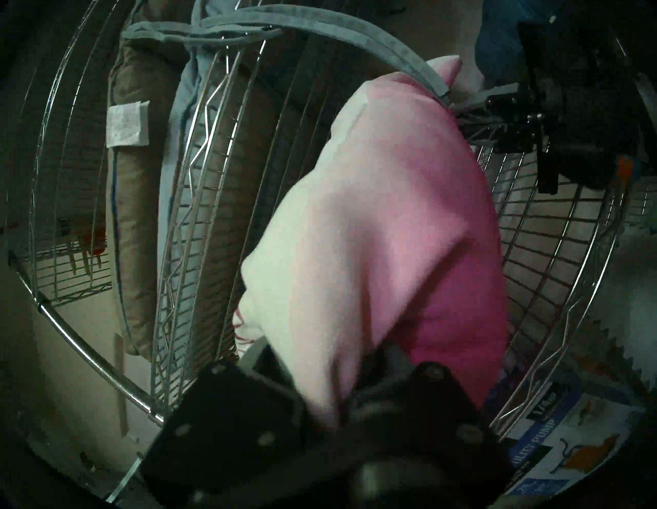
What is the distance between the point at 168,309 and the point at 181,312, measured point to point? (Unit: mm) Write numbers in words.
Thirty-seven millimetres
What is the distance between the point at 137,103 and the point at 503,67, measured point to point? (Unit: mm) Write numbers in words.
Five hundred seventy-nine millimetres
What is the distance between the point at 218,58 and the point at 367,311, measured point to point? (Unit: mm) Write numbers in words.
Two hundred sixty-seven millimetres
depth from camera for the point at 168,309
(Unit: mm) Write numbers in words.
Two hundred eighty-three millimetres
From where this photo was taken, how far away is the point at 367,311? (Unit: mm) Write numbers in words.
Eighty-eight millimetres
